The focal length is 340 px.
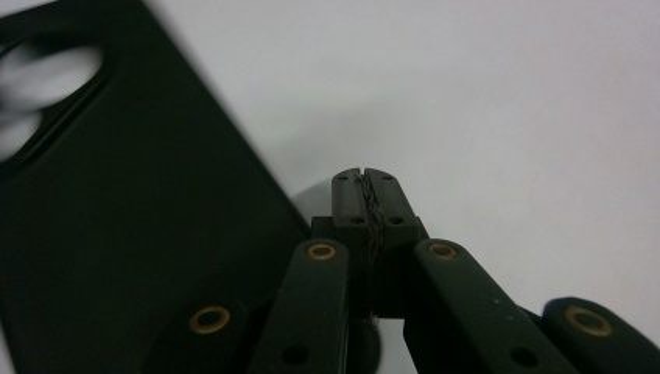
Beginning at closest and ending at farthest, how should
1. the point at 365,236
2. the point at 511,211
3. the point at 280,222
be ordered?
the point at 365,236 < the point at 280,222 < the point at 511,211

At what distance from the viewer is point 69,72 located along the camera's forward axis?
10.8 cm

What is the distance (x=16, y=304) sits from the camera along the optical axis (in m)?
0.084

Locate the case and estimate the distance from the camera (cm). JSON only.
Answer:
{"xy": [133, 211], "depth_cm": 9.5}

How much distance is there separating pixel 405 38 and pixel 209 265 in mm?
122

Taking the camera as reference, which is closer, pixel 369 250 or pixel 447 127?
pixel 369 250

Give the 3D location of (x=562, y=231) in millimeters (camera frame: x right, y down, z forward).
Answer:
(82, 15, 118)

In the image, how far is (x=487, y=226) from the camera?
116 millimetres

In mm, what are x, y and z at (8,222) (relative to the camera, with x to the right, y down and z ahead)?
(-86, 9, 90)

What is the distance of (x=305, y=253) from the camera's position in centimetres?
6.9

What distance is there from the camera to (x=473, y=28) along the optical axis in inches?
6.10

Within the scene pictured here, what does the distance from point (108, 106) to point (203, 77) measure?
0.110 ft

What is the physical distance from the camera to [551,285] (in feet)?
0.361

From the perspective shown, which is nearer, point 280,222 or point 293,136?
point 280,222

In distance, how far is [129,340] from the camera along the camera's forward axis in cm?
8.4

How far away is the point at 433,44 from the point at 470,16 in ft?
0.096

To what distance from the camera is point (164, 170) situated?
99 mm

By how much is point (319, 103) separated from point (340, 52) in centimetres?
2.8
